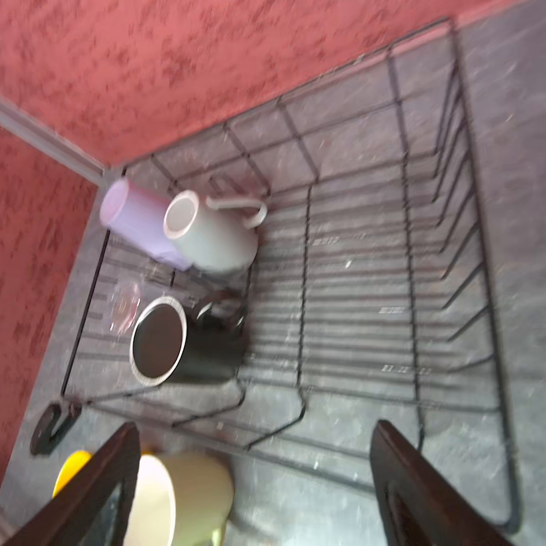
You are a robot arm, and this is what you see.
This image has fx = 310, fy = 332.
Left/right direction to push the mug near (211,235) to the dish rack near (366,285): right.
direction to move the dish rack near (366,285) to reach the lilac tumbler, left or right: left
